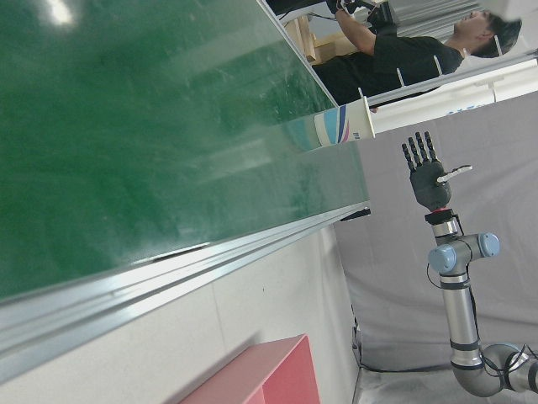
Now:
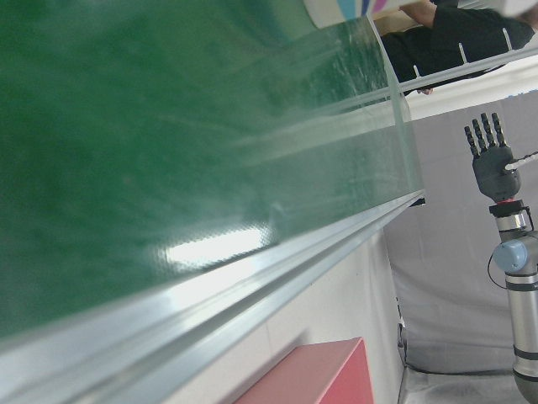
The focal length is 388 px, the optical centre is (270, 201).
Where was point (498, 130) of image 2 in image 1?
[431, 147]
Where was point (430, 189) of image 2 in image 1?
[376, 201]
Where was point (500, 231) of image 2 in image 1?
[436, 237]
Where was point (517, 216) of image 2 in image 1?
[449, 223]
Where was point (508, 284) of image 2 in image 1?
[442, 283]
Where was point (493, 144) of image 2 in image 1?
[427, 159]
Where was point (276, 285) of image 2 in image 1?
[200, 272]
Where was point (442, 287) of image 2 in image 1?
[391, 291]
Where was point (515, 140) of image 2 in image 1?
[449, 155]
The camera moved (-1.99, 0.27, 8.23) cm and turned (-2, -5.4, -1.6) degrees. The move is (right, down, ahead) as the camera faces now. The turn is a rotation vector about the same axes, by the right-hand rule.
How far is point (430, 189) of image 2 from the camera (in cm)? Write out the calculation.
In image 1: (376, 201)
Lens distortion: small
Without the rotation = (376, 201) rotated by (2, 5.4, 1.6) degrees = (417, 191)
Parallax in x = 417 - 430 = -13 px
Pixels from centre = 417 - 270 = 147 px
Depth = (focal length × move right - pixels from centre × move ahead) / parallax = (388 × (-1.99) - 147 × 8.23) / (-13) = (-772.12 - 1209.81) / (-13) = -1981.93 / (-13) = 152.5 cm
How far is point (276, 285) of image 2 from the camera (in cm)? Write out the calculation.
In image 1: (200, 272)
Lens distortion: small
Without the rotation = (200, 272) rotated by (2, 5.4, 1.6) degrees = (236, 256)
Parallax in x = 236 - 276 = -40 px
Pixels from centre = 236 - 270 = -34 px
Depth = (focal length × move right - pixels from centre × move ahead) / parallax = (388 × (-1.99) - (-34) × 8.23) / (-40) = (-772.12 - (-279.82)) / (-40) = -492.3 / (-40) = 12.3 cm
